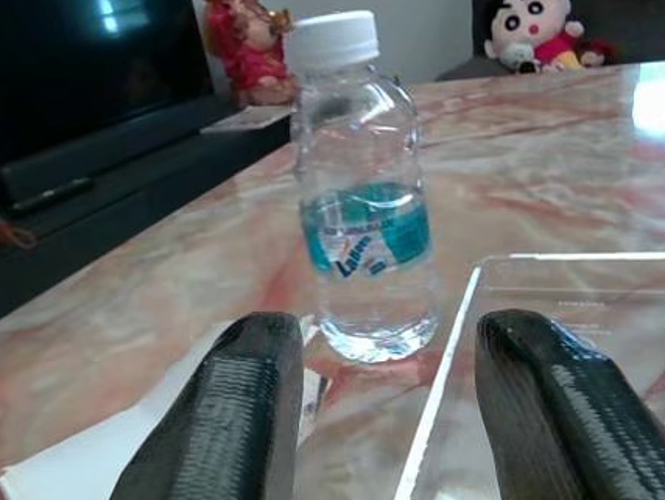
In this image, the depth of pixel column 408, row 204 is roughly 9.8 in.
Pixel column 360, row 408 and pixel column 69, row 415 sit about 5.3 in from each other.
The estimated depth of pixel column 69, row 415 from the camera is 10.9 in.
